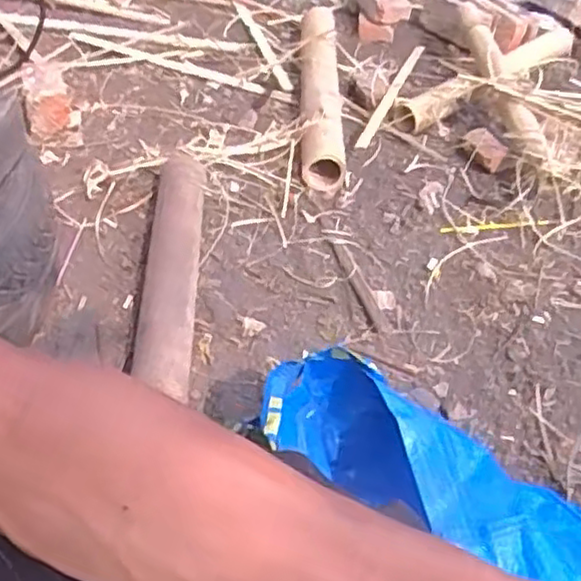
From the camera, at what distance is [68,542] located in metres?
0.296

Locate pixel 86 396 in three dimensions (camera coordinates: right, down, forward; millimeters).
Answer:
(-89, 46, 306)

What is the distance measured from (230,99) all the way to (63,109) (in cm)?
31.3

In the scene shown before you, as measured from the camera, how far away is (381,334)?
3.286 ft

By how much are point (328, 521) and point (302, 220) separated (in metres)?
0.868

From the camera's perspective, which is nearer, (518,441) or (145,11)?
(518,441)

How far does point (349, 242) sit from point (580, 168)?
42.1 centimetres

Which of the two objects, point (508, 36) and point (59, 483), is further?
point (508, 36)

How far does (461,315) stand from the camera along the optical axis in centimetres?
104.1

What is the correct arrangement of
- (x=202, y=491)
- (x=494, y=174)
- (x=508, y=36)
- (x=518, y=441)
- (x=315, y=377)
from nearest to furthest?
(x=202, y=491)
(x=315, y=377)
(x=518, y=441)
(x=494, y=174)
(x=508, y=36)

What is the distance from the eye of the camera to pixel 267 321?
1011 millimetres

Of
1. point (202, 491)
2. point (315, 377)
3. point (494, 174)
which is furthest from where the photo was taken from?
point (494, 174)

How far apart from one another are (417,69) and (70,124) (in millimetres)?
728

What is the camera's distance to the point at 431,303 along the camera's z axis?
3.465ft

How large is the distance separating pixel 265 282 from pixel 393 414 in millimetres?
407

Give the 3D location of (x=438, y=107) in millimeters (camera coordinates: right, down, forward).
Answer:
(269, -333, 1292)

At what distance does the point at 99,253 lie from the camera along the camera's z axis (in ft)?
3.484

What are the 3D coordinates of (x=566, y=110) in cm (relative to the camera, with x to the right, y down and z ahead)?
(49.5, -32.3, 127.4)

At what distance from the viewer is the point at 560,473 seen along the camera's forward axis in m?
0.887

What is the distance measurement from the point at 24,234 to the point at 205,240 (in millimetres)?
313

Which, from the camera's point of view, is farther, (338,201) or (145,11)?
(145,11)

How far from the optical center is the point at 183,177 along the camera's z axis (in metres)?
1.092

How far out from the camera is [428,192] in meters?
1.205
